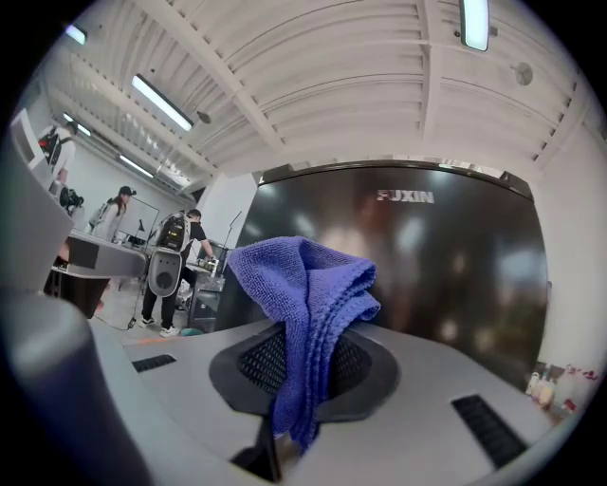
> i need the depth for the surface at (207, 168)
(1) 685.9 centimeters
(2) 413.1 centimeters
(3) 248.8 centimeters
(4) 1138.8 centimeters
3
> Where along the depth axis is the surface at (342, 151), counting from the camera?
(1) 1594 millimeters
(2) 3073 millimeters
1
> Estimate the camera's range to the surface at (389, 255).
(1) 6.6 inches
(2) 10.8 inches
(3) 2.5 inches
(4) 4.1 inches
4
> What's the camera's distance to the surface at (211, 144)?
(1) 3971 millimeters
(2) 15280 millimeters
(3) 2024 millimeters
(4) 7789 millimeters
3
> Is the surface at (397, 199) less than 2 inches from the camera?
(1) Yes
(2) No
2
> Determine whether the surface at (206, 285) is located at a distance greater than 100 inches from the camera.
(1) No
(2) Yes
1
